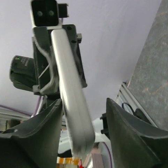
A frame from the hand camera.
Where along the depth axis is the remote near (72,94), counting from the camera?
Approx. 4.6 in
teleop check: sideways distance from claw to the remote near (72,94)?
0.3 in left
